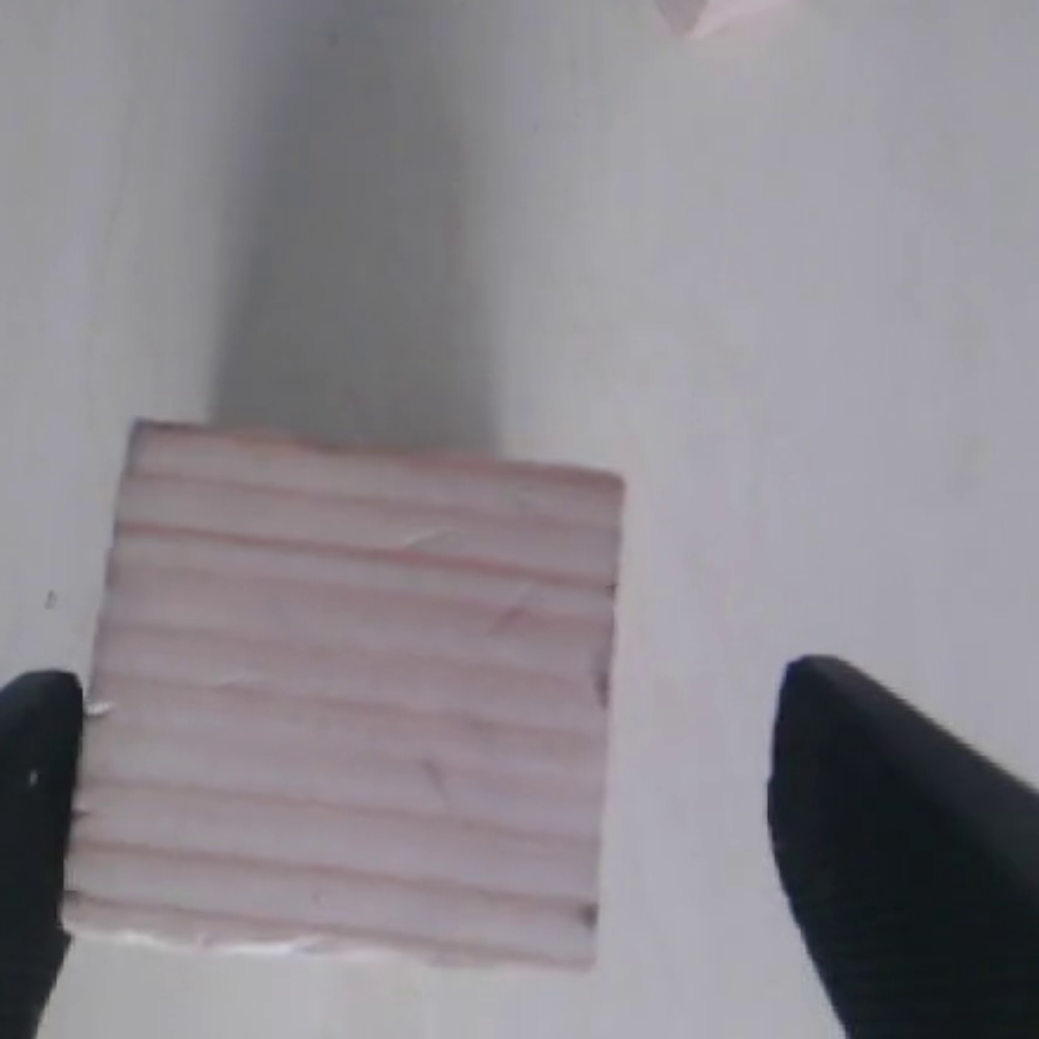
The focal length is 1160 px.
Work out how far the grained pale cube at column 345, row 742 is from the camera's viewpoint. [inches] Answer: around 4.3 inches
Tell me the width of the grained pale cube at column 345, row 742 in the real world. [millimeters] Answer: around 48 millimeters
